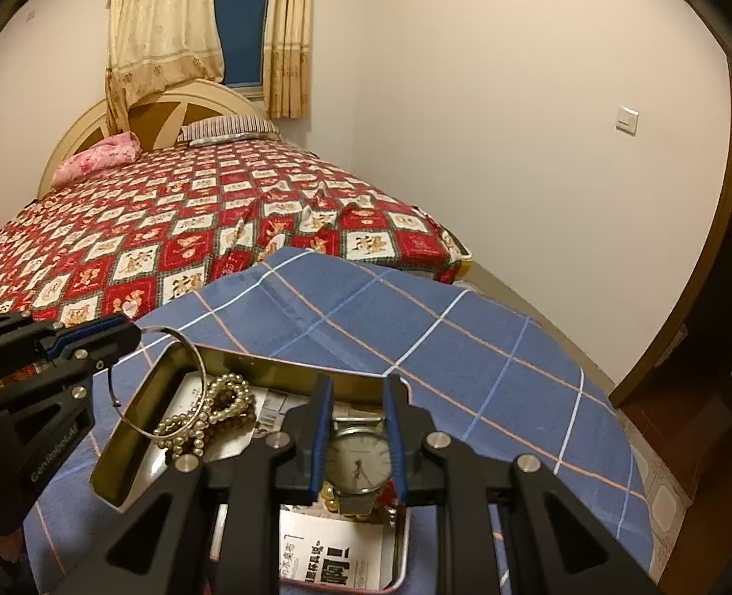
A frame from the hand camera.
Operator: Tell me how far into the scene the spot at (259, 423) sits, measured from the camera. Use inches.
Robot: ~8.4 inches
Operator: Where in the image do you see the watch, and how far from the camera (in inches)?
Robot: (358, 458), 3.7 inches
